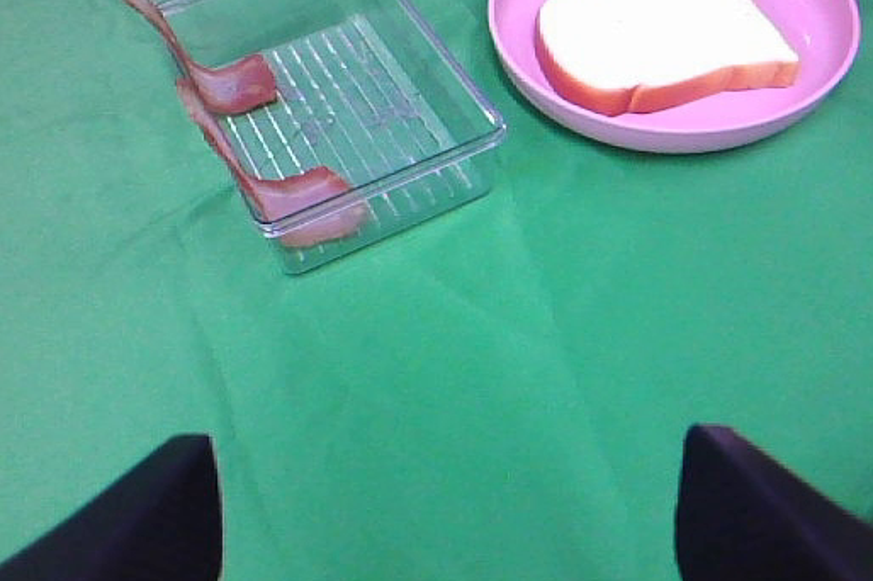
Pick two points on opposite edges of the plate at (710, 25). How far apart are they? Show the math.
Real span ≈ 20.7 cm
Opposite edges: (490, 25), (858, 25)
Span in pixels = 858 - 490 = 368 px
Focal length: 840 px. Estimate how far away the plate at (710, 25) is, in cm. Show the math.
Distance = focal length × real span / span in pixels = 840 × 20.7 / 368 = 47.2 cm
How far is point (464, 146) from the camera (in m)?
0.411
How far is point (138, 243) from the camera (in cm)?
44.6
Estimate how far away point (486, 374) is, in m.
0.392
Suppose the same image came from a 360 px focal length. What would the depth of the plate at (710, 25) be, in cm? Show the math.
Distance = focal length × real span / span in pixels = 360 × 20.7 / 368 = 20.2 cm
